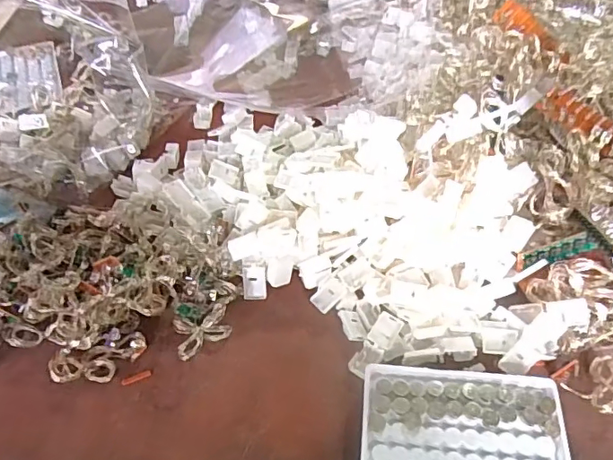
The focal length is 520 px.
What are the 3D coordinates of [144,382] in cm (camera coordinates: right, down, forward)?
(-12.6, 11.8, 39.0)

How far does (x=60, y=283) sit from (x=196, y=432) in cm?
16.3

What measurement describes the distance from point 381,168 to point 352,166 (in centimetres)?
2.9

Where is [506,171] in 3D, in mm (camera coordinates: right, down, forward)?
(162, -46, 428)

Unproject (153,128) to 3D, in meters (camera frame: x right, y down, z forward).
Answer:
(-0.168, -0.110, 0.575)

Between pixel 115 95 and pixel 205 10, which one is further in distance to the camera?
pixel 205 10

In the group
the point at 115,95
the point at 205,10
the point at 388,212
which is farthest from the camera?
the point at 205,10

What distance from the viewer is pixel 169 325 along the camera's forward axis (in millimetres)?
421

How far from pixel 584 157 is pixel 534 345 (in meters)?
0.146

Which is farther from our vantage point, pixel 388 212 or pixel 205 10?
pixel 205 10

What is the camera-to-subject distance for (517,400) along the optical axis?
13.46 inches

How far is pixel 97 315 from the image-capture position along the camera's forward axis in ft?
1.362

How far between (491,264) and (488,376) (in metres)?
0.096

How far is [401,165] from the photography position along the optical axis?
17.72 inches

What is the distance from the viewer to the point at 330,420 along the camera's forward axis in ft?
1.203

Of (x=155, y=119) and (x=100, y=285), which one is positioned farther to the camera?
(x=155, y=119)

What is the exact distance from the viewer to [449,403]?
0.344 meters

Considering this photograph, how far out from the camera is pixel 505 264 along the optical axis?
418 mm

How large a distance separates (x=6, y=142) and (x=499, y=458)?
20.03 inches

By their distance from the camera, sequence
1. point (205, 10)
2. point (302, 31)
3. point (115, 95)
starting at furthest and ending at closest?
point (205, 10) → point (302, 31) → point (115, 95)

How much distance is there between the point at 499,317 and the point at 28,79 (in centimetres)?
61.1

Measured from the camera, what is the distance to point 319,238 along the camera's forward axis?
0.435 metres

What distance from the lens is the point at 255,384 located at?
386mm
